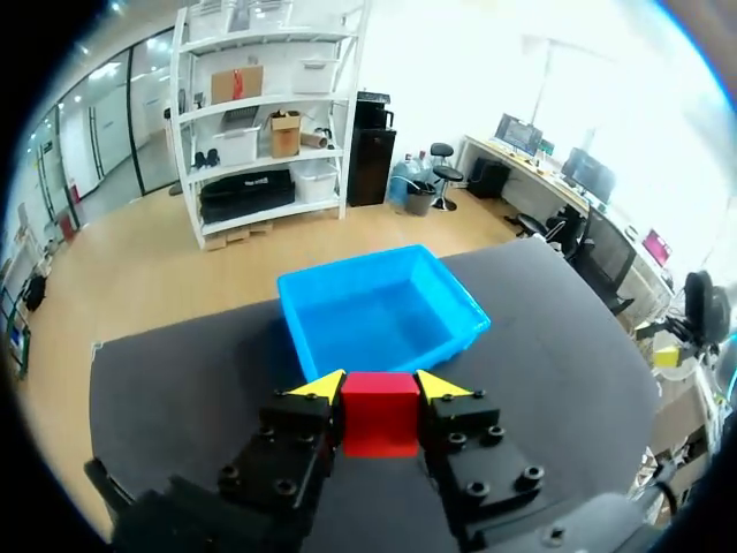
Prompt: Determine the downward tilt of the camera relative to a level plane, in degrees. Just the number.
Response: 44

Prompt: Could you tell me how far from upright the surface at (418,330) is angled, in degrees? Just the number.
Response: 89

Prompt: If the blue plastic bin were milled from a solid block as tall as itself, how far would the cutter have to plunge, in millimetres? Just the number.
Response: 69

